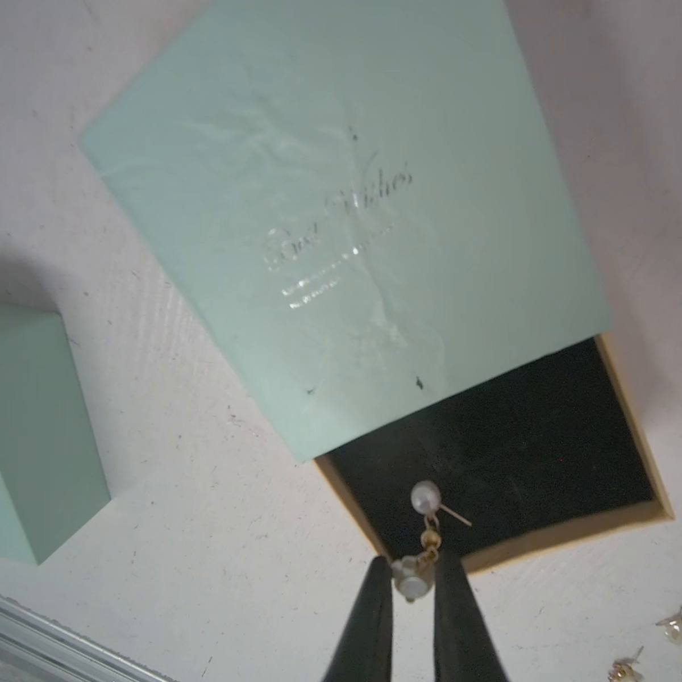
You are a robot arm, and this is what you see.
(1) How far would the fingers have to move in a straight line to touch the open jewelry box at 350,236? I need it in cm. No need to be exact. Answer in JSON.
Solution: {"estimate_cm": 8}
